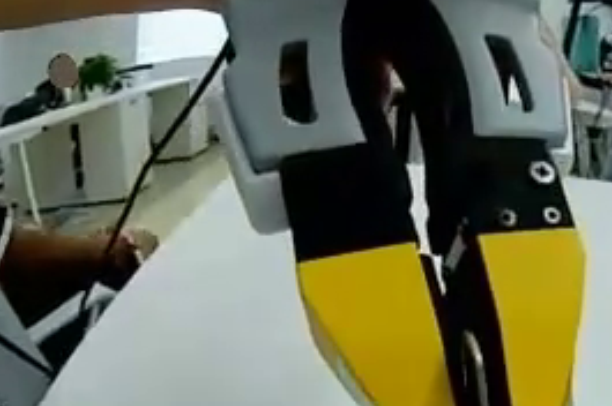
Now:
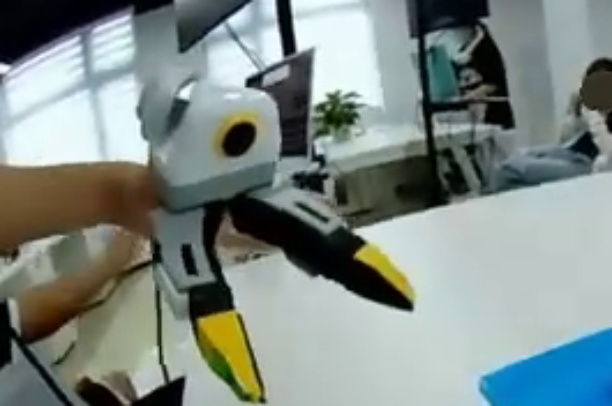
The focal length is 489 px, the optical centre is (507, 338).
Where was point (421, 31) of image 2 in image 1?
out of view
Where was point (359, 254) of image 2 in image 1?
moved
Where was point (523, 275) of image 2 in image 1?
hidden
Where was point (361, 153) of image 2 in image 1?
hidden
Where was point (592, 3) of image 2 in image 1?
out of view
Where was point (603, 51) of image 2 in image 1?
out of view
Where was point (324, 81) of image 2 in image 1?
hidden
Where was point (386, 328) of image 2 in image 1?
hidden
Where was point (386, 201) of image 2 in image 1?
hidden
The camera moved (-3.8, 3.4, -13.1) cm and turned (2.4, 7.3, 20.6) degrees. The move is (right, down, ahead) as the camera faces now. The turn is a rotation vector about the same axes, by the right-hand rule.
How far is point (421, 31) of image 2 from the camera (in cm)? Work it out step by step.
Same point in image 1: out of view, so can't triangulate
Depth by eye ≈ 180.0 cm
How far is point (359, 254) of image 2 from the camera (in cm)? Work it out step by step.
Same point in image 1: it moved, so can't triangulate
Depth by eye ≈ 23.9 cm
